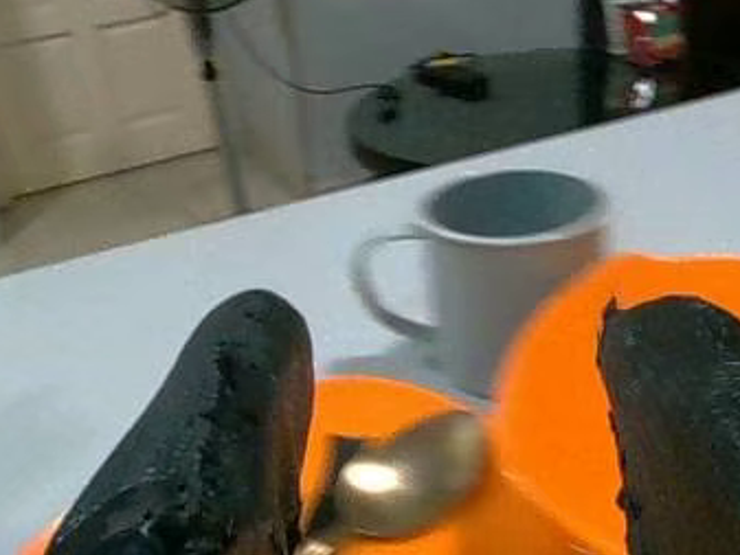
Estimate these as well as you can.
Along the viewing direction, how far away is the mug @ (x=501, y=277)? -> Looks like 35.5 centimeters.
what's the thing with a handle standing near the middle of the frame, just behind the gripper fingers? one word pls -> Mug
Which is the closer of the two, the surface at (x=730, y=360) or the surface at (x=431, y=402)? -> That would be the surface at (x=730, y=360).
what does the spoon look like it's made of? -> Shiny metal
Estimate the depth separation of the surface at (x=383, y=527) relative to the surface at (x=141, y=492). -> Around 24.6 centimeters, I think.
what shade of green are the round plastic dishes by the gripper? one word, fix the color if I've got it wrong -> Orange
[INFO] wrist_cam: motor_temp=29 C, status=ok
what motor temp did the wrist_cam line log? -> The logged motor temp was 29 C.
